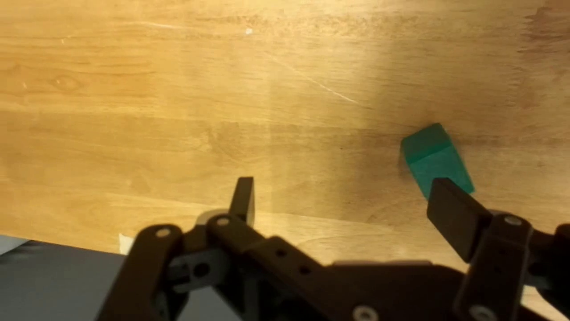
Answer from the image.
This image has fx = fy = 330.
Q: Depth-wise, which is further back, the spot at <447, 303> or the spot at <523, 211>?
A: the spot at <523, 211>
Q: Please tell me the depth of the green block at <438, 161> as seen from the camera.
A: 7.5 in
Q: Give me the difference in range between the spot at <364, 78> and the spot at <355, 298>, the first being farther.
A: 6.0 in
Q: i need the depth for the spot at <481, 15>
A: 7.7 in
